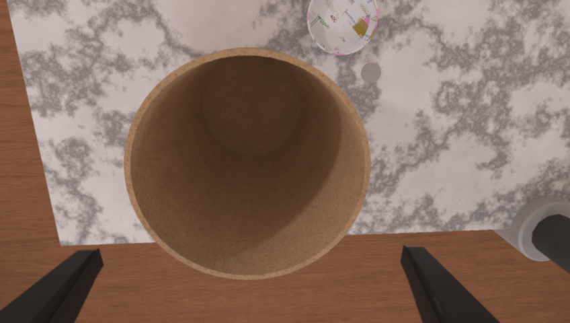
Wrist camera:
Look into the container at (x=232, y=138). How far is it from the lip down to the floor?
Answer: about 221 mm
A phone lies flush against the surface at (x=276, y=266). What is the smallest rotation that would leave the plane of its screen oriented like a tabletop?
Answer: about 90 deg
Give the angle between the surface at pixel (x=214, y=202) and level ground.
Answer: about 88 deg
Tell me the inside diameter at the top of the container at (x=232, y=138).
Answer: about 133 mm
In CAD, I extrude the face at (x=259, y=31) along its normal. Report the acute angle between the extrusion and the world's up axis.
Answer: about 0 deg
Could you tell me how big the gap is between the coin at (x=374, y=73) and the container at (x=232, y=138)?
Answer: about 70 mm
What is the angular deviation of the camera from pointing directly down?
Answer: about 19 deg
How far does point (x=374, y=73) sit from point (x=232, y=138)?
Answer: about 179 mm
